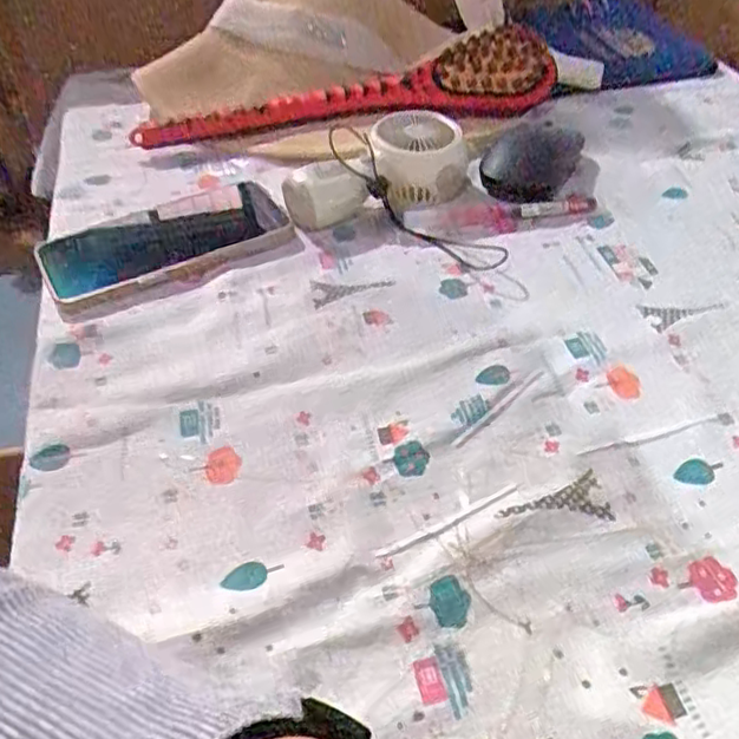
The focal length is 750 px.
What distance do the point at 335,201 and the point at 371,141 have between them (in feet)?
0.175

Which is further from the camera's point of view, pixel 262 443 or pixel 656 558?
pixel 262 443

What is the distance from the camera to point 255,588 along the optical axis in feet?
1.005

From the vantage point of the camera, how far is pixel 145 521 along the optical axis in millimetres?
333

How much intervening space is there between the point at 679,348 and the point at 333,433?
195 millimetres

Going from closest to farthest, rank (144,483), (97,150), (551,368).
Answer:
(144,483), (551,368), (97,150)

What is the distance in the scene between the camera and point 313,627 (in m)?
0.294

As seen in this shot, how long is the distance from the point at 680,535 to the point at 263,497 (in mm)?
184

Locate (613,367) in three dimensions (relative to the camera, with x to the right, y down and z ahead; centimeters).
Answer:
(13.1, -0.1, 40.3)

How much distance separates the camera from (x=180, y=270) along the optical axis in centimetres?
46.5

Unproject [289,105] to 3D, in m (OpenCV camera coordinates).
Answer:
(-0.062, -0.204, 0.581)

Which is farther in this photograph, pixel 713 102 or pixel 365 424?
pixel 713 102

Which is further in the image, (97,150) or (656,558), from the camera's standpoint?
(97,150)

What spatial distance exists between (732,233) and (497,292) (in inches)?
6.80

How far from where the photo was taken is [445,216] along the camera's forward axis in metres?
0.501

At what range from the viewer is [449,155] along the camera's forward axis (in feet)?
1.658

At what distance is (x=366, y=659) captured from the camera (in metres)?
0.285

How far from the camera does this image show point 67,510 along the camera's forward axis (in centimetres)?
34.0

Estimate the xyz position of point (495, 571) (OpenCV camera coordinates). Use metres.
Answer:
(0.052, 0.084, 0.312)

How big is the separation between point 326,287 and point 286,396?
0.098m

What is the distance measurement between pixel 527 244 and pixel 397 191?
0.096m

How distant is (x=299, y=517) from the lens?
1.096 feet

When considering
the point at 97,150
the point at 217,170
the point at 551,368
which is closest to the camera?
the point at 551,368
